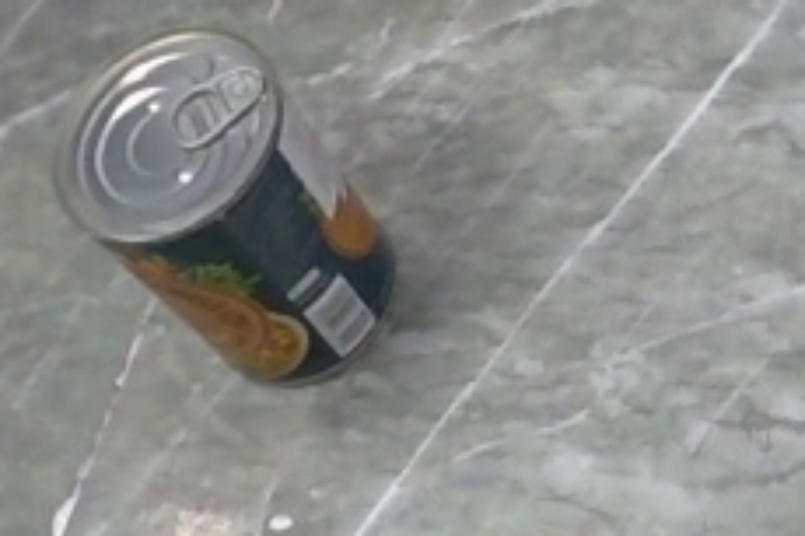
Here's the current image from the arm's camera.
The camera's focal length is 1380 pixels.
Question: Can you estimate how wide the tin can at pixel (194, 169) actually is in centimeters? Round it.
Answer: I'd estimate 6 cm.

Question: What is the real-world size of the tin can at pixel (194, 169) at its longest in centimeters? Round it.
Answer: Around 12 cm long.

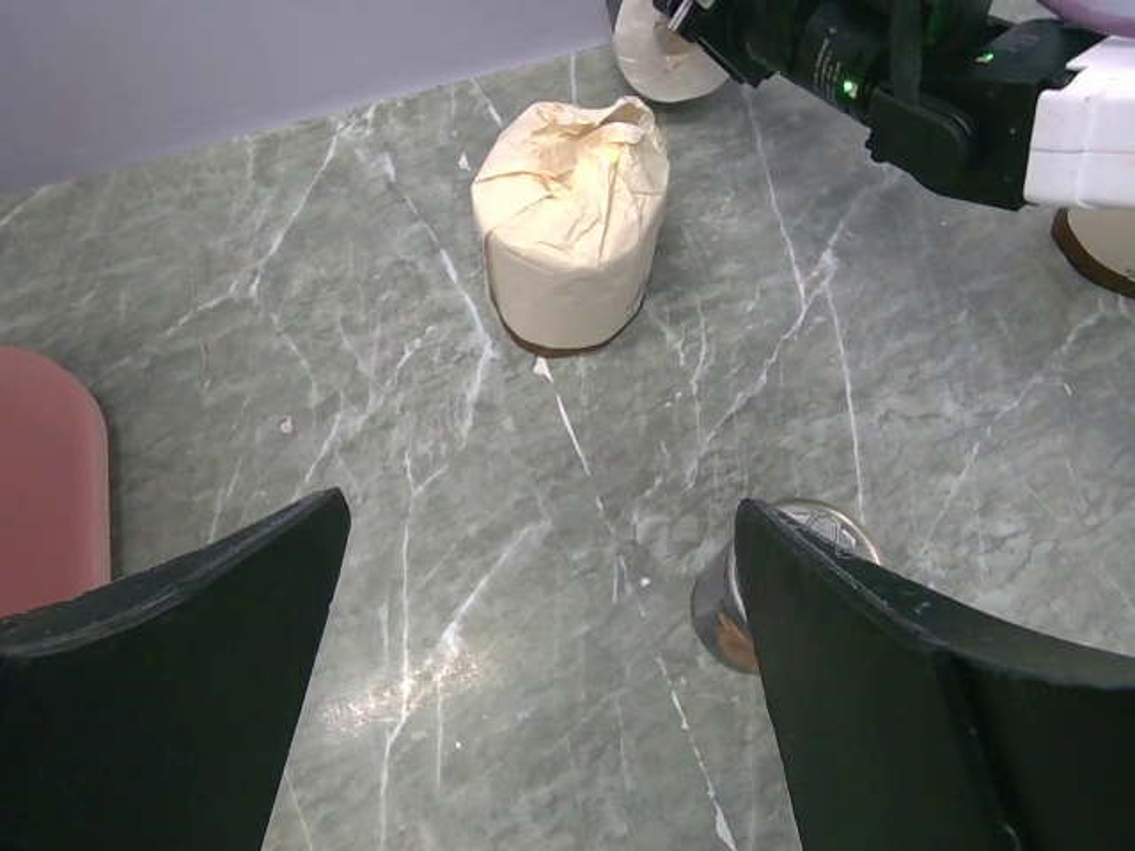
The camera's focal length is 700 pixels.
Question: Can you estimate how wide the cream-wrapped roll at pixel (570, 187) actually is in centimeters? Round it.
Answer: I'd estimate 10 cm.

Question: What is the real-world size of the cream-wrapped roll at pixel (570, 187) at its longest in centimeters? Round it.
Answer: Around 15 cm long.

